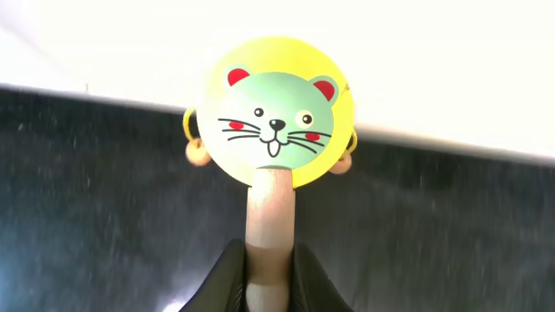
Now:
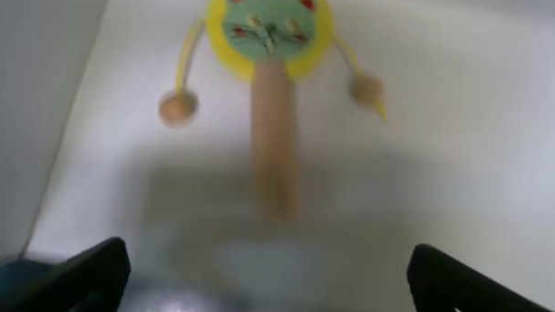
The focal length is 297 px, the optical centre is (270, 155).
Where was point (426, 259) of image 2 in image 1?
on the gripper
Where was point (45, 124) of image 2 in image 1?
out of view
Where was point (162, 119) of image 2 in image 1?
out of view
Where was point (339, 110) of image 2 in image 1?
out of view
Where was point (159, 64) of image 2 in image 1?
out of view
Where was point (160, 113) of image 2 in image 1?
out of view
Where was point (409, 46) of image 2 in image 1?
out of view
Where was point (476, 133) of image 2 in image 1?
out of view
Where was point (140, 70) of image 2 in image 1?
out of view
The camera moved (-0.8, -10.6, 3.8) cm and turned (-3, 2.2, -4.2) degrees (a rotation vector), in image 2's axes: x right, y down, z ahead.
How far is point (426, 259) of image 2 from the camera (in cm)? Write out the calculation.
In image 1: it moves with the camera, so can't triangulate
Depth by eye ≈ 8.8 cm
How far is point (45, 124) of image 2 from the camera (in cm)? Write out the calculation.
In image 1: out of view, so can't triangulate
Depth by eye ≈ 11.0 cm
